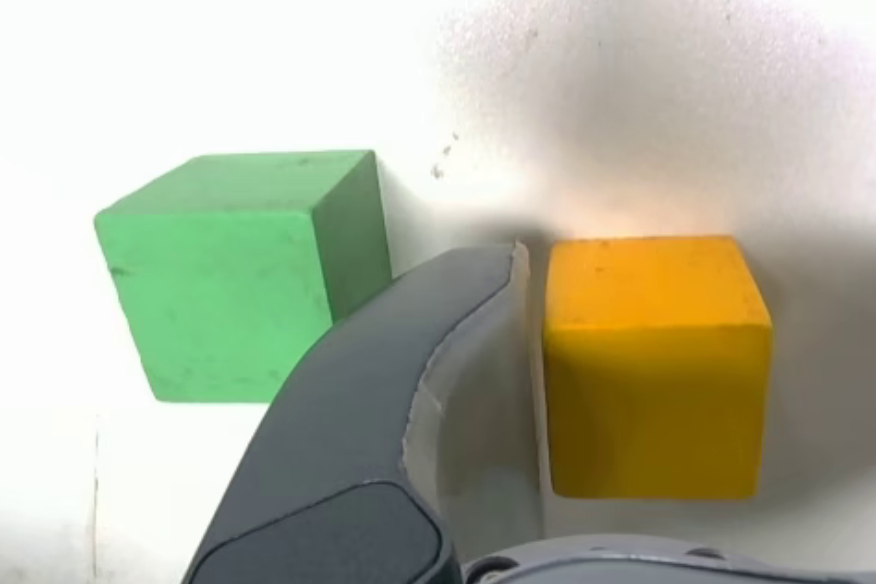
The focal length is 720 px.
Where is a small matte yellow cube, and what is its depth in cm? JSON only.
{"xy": [655, 363], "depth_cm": 12.5}
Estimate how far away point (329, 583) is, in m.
0.07
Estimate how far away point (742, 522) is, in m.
0.20
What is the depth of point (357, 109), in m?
0.15
